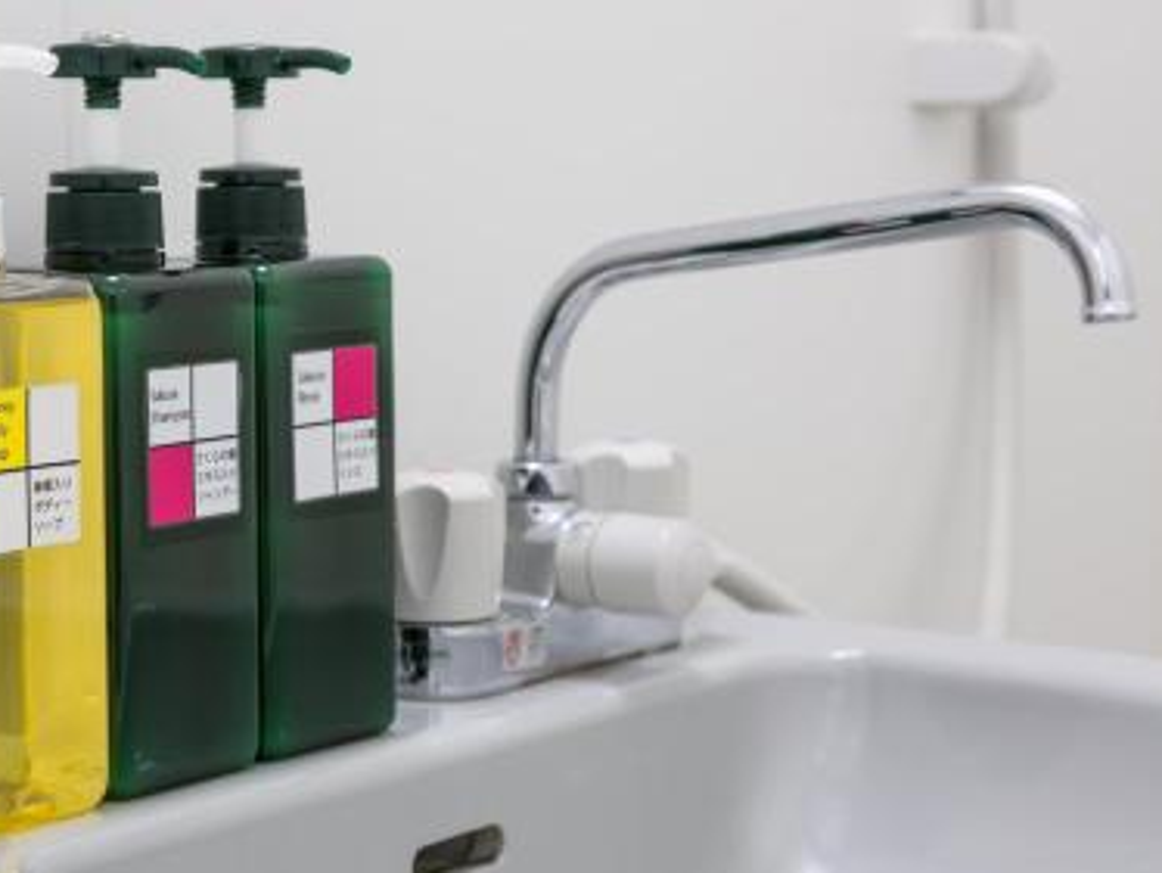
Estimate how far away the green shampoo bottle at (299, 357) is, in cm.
127.9
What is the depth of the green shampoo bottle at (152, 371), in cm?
122.6
